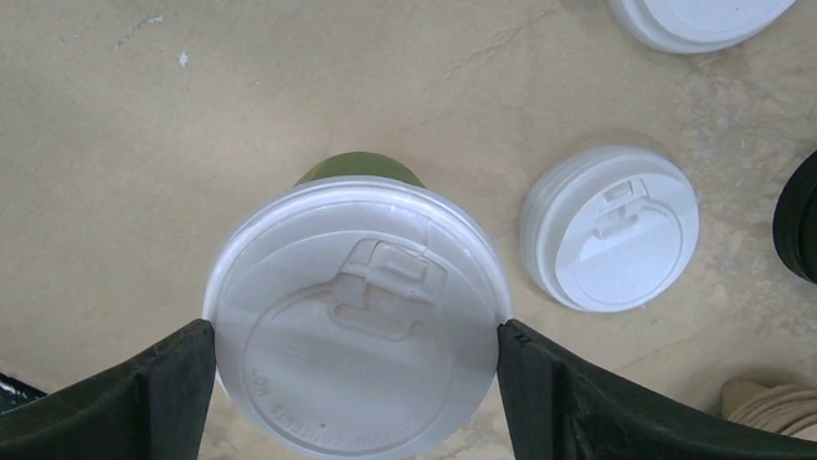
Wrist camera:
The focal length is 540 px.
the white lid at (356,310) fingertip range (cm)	0.8
